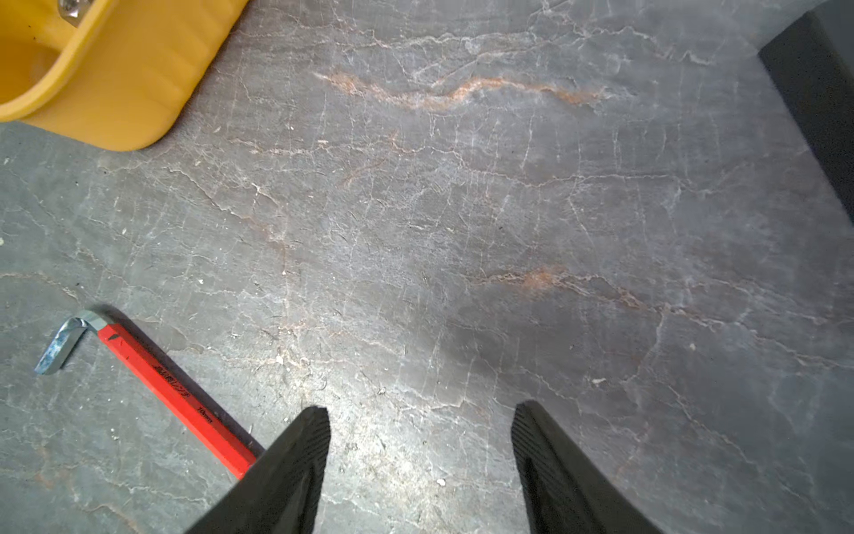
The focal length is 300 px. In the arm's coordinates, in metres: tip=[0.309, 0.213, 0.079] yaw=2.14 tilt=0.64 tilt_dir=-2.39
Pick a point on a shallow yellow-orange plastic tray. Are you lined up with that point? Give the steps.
Shallow yellow-orange plastic tray: pixel (99, 82)
Going straight down, the gripper lands at: (439, 381)
Offset right in the picture ≈ -0.182 m
Offset up in the picture ≈ 0.148 m
Picture right, in the arm's axes = (cos(yaw), sin(yaw)) = (cos(2.14), sin(2.14)) = (-0.539, 0.842)
Picture up, in the arm's axes = (-sin(yaw), cos(yaw)) = (-0.842, -0.539)
Move = offset right × picture right + offset up × picture up = -0.182 × (-0.539, 0.842) + 0.148 × (-0.842, -0.539) = (-0.027, -0.233) m
Target = tip + move = (0.309, 0.213) + (-0.027, -0.233) = (0.282, -0.020) m
Distance to move = √((-0.027)² + (-0.233)²) = 0.235 m
Lined up (within 0.02 m)? 0.235 ≥ 0.02, so no
